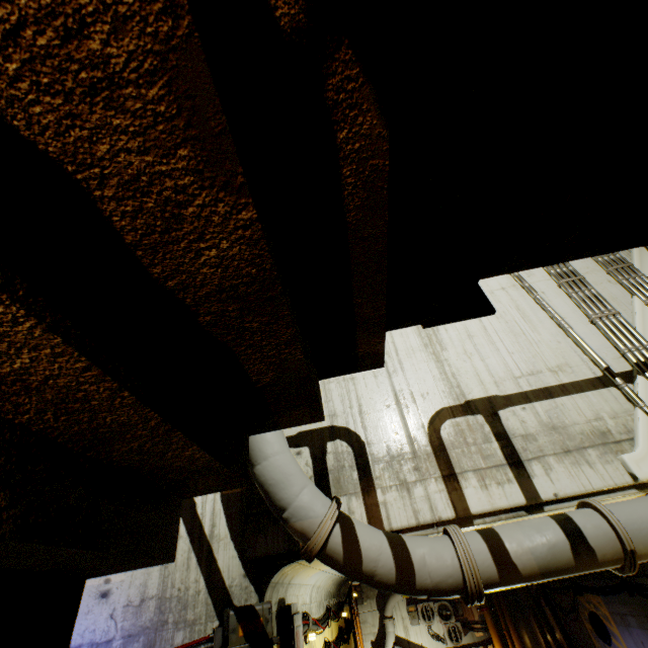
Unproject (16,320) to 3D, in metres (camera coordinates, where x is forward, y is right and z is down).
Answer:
(0.57, -0.54, -0.01)

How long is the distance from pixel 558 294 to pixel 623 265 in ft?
4.07

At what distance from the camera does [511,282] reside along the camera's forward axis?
5.97 m

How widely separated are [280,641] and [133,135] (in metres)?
5.41

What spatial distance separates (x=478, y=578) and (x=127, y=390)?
363cm

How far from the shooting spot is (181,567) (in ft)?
11.6

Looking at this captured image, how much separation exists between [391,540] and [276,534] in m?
1.48

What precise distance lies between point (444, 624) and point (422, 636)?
134 cm

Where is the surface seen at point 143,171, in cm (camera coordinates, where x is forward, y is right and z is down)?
(64, -36, -30)

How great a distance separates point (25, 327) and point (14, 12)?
479 mm

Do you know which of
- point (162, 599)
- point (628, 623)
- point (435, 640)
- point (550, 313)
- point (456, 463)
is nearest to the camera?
point (162, 599)

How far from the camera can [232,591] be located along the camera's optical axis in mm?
3602

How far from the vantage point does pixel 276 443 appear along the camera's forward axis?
11.9ft

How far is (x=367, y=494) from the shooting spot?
410 centimetres

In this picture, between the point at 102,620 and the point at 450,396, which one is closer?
the point at 102,620

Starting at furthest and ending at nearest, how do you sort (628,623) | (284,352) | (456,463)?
(628,623) → (456,463) → (284,352)

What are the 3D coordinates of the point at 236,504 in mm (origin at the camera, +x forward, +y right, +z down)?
(4168, -1127, 2325)

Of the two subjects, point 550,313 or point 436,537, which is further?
point 550,313

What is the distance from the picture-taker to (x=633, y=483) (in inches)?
150

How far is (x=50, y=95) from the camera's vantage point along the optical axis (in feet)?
1.76

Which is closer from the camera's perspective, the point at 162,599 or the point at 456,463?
the point at 162,599

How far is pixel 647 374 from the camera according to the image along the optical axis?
175 inches

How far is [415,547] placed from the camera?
10.6 ft
